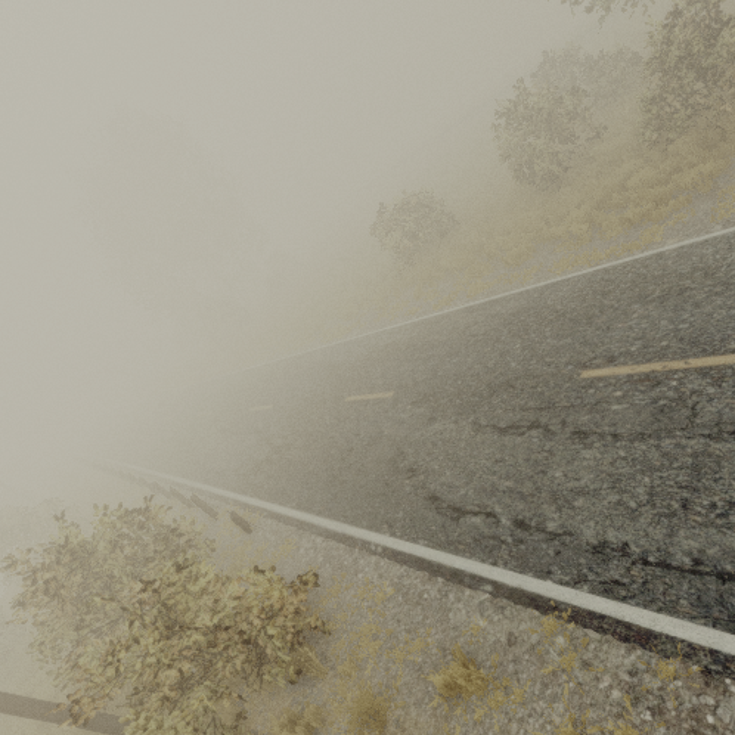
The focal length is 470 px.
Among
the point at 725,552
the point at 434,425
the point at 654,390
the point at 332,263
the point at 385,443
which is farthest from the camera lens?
the point at 332,263

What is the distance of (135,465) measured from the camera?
27191 mm

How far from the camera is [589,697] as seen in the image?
4622 mm

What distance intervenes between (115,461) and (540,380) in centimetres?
3184

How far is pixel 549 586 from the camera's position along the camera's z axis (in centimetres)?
559

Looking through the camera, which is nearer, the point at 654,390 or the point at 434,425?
the point at 654,390

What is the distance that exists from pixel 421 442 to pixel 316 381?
7921mm

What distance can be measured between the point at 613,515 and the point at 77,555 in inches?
380

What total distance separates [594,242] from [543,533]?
8.39 meters

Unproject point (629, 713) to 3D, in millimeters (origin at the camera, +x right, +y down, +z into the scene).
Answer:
(2478, 3270, 4311)

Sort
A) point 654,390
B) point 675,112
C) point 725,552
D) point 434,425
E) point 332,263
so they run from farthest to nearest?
point 332,263
point 675,112
point 434,425
point 654,390
point 725,552

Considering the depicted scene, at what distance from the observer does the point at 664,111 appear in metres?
12.1

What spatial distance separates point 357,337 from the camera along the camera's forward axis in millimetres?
18003

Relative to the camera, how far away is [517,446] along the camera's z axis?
7.62 metres

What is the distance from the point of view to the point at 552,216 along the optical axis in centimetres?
1429

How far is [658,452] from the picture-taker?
583cm

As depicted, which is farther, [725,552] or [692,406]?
[692,406]

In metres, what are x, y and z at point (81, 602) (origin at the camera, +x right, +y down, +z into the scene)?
(-5.64, 4.67, 9.57)

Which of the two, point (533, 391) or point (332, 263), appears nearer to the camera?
point (533, 391)

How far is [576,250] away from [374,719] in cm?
1088
